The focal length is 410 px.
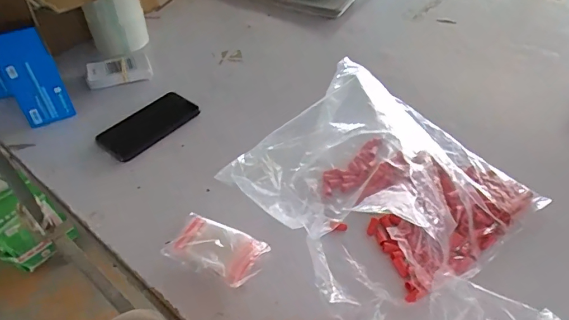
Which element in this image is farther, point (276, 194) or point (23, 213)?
point (23, 213)

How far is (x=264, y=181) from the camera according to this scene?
55.9 centimetres

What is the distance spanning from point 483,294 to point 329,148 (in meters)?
0.284

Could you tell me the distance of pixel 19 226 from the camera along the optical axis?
1.299 metres

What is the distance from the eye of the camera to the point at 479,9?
1.022 meters

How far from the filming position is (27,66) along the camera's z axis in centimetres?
61.4

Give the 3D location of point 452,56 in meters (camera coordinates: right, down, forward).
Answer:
(0.375, -0.231, 0.924)

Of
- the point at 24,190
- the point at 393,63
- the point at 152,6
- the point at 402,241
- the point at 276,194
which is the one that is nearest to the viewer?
the point at 402,241

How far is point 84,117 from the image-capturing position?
806mm

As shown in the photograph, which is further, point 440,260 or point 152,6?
point 152,6

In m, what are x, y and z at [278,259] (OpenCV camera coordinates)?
(-0.008, 0.124, 0.517)

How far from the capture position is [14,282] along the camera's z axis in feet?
4.360

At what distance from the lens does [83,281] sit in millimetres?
1298

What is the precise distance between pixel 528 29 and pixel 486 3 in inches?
6.42

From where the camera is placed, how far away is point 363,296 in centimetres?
46.9

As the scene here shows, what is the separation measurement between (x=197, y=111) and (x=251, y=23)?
0.334m

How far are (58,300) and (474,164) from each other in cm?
126.8

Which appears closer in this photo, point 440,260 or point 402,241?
point 440,260

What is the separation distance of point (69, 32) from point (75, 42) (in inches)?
1.58

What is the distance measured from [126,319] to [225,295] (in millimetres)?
263

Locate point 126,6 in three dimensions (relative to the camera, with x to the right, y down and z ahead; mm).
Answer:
(-322, -313, 844)

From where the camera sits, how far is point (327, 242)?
52.0 centimetres

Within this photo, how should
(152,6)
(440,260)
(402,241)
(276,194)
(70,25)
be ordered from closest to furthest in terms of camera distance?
(440,260) → (402,241) → (276,194) → (70,25) → (152,6)
